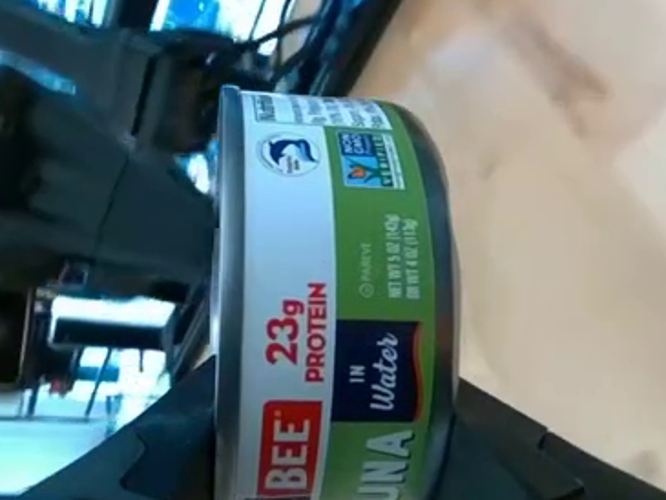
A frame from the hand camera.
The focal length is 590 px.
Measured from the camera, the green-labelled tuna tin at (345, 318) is 8.2 cm away.
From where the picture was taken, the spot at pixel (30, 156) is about 15.8 cm away.
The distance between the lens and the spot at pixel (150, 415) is 7.1 cm.
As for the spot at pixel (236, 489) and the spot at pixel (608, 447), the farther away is the spot at pixel (608, 447).
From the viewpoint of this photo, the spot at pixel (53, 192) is 16.2 cm away.
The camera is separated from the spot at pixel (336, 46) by 42.9 cm.
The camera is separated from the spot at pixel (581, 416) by 24.4 cm.
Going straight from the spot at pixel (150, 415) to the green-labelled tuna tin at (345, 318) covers 2.9 cm.
